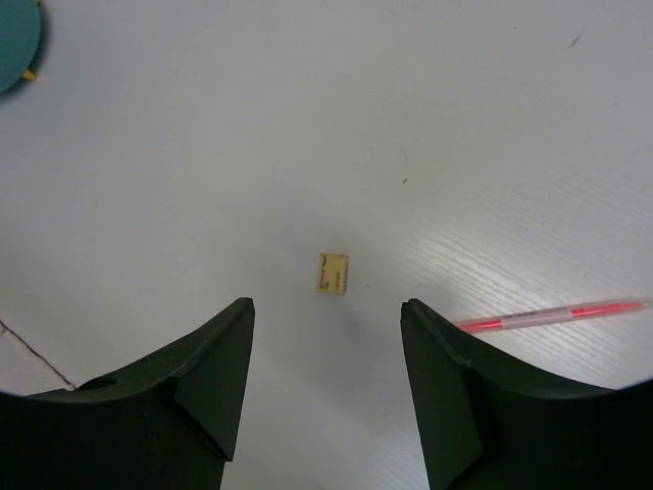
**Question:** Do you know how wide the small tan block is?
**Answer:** The small tan block measures 2.2 cm across.

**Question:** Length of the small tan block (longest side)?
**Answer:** A ruler laid along the small tan block would read about 3.2 cm.

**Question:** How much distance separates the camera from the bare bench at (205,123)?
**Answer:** The photo places the bare bench at a depth of 38.0 cm.

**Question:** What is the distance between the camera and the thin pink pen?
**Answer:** From the lens, the thin pink pen is about 28.7 cm away.

